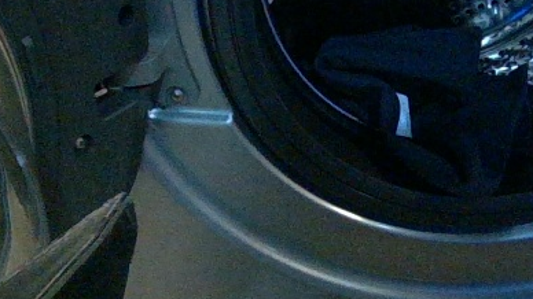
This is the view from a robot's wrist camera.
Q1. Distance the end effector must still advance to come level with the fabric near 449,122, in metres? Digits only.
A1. 0.305

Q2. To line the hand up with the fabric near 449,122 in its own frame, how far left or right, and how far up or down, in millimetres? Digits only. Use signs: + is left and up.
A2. (-111, -164)

